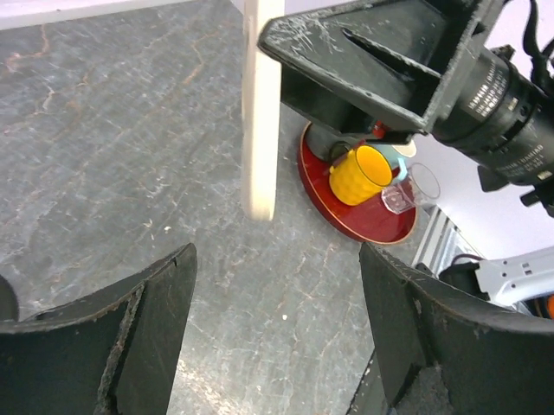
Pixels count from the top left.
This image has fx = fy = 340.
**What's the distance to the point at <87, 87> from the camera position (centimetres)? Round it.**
The camera is separated from the point at <87, 87> by 48 cm.

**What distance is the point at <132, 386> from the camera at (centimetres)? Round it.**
The point at <132, 386> sits 9 cm from the camera.

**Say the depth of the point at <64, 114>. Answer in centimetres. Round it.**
The distance between the lens and the point at <64, 114> is 44 cm.

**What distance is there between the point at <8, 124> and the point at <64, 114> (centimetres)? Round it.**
A straight line from the point at <8, 124> to the point at <64, 114> would be 6 cm long.

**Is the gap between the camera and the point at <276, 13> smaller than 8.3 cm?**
nope

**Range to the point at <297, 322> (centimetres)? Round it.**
The z-distance from the camera to the point at <297, 322> is 49 cm.

